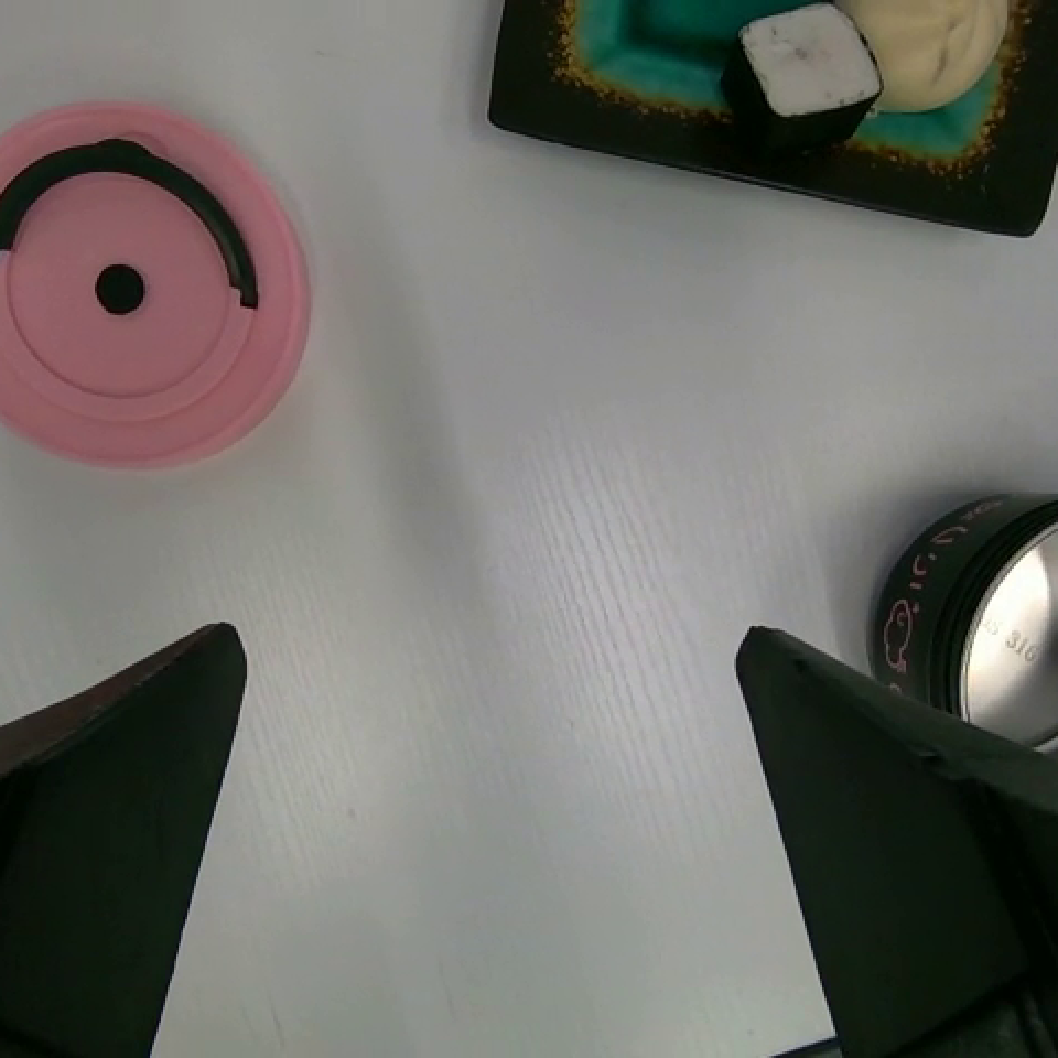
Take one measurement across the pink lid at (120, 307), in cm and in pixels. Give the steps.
Physical size ≈ 12.0 cm
Endpoints: (120, 104), (120, 466)
Apparent size = 466 − 104 = 362 px
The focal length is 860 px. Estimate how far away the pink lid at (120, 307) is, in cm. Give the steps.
Depth = focal length × physical size ÷ apparent size = 860 × 12.0 ÷ 362 = 28.5 cm
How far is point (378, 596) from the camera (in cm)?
32.3
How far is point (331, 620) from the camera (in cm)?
32.2
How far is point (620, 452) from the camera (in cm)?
32.7
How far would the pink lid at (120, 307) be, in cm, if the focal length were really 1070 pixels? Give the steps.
Depth = focal length × physical size ÷ apparent size = 1070 × 12.0 ÷ 362 = 35.5 cm
